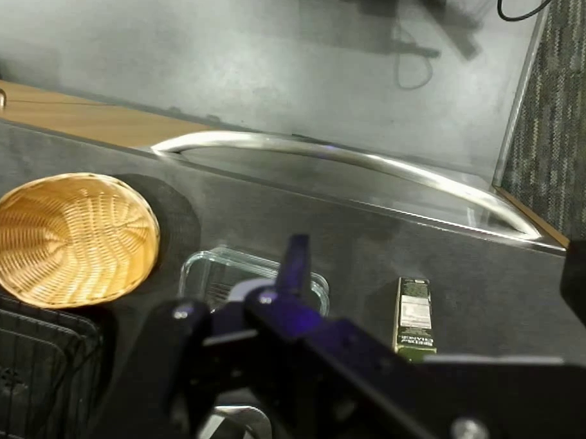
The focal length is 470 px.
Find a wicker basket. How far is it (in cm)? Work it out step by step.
Pixel: (74, 240)
Edge pixels: (62, 174), (81, 307)
Apparent size = sqrt((81 - 62)**2 + (307 - 174)**2) = 134 px
Real size ~ 16.3 cm
Depth = focal length * real size / apparent size = 470 * 16.3 / 134 = 57.2 cm
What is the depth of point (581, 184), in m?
1.41
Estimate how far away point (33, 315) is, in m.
0.58
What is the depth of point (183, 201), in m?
0.60
